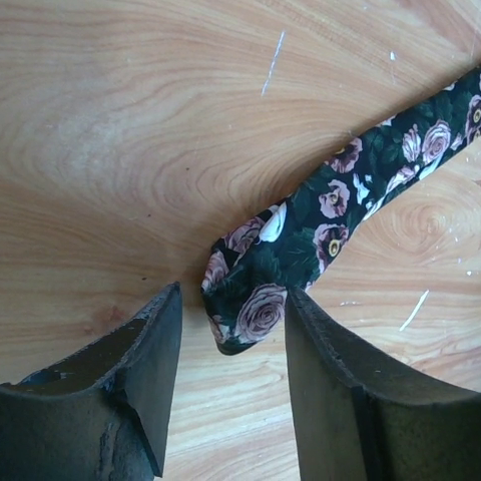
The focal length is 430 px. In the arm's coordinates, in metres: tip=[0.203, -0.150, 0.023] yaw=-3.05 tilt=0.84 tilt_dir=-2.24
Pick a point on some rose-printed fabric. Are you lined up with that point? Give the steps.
Rose-printed fabric: at (272, 256)
Going straight down, the gripper lands at: (233, 295)
Error right in the picture ~ 0.015 m
Error up in the picture ~ 0.012 m
Picture right, in the arm's axes = (cos(yaw), sin(yaw)) = (cos(-3.05), sin(-3.05)) = (-0.996, -0.091)
Picture up, in the arm's axes = (-sin(yaw), cos(yaw)) = (0.091, -0.996)
Move = error right * picture right + error up * picture up = 0.015 * (-0.996, -0.091) + 0.012 * (0.091, -0.996) = (-0.014, -0.013) m
Goal = tip + move = (0.203, -0.150) + (-0.014, -0.013) = (0.189, -0.163) m
Distance to move = sqrt((-0.014)**2 + (-0.013)**2) = 0.019 m
Lined up (within 0.02 m)? 0.019 < 0.02, so yes
